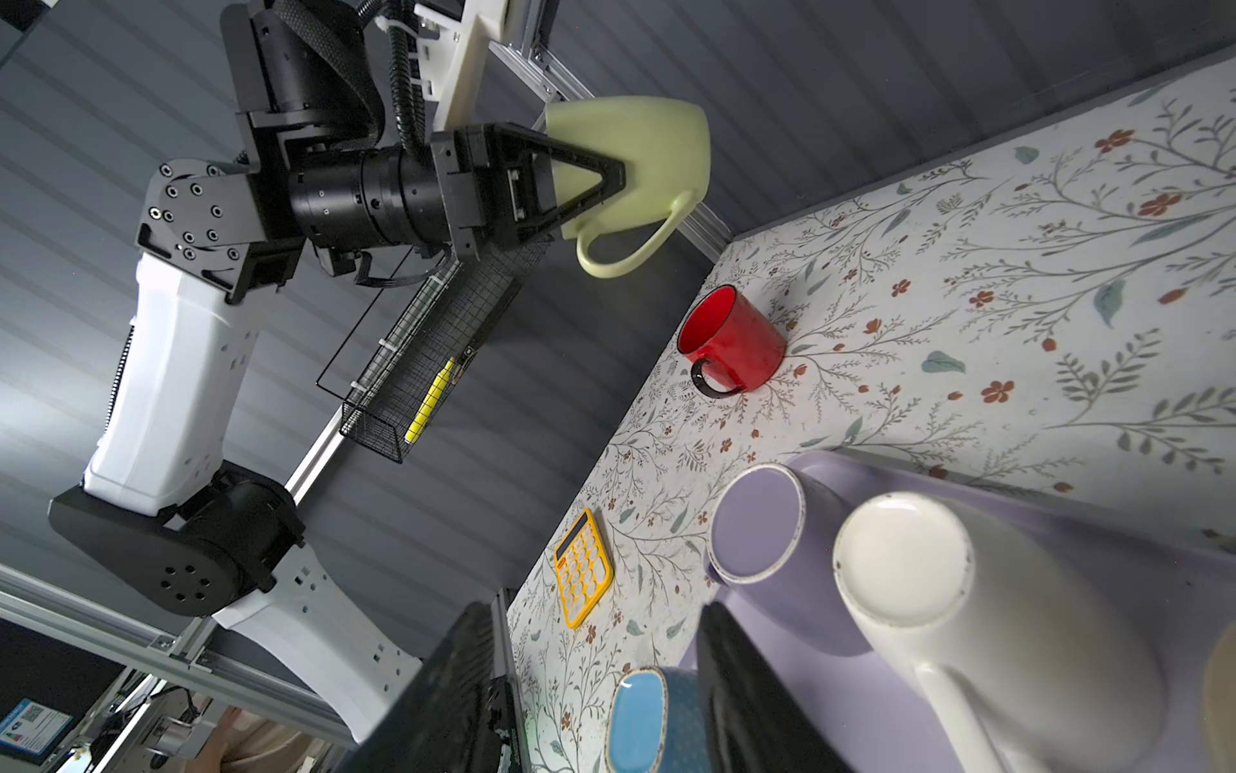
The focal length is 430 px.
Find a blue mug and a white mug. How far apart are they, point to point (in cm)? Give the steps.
Blue mug: at (658, 736), depth ≈ 21.4 cm
White mug: at (1032, 669), depth ≈ 14.8 cm
Gap in the image plane ≈ 13.9 cm
Depth gap = 21.4 - 14.8 = 6.6 cm
Distance = √(gap in the image plane² + depth gap²) = √(13.9² + 6.6²) = 15.4 cm
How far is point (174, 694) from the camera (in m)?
0.746
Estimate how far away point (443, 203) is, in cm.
23.8
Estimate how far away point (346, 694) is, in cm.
39.5
